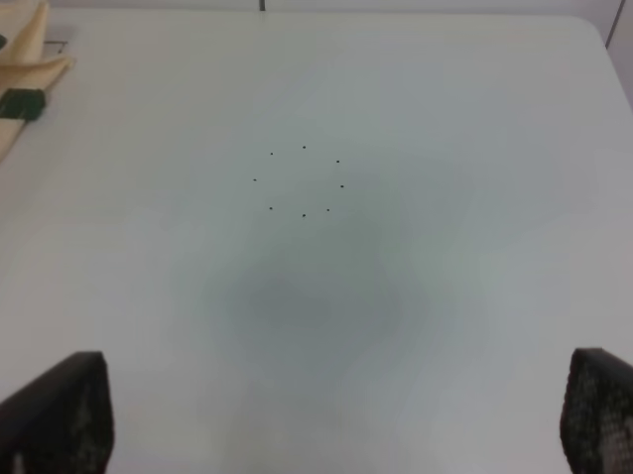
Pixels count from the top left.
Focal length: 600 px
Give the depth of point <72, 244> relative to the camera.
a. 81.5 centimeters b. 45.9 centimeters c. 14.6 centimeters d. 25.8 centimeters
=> b
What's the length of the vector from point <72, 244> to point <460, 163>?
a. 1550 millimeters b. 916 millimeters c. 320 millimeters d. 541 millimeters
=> c
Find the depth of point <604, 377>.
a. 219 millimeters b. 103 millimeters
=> b
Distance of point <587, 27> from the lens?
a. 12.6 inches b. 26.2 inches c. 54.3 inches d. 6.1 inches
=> b
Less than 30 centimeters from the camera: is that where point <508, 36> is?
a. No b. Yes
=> a
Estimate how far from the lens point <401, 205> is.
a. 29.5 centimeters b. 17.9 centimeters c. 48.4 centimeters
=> c
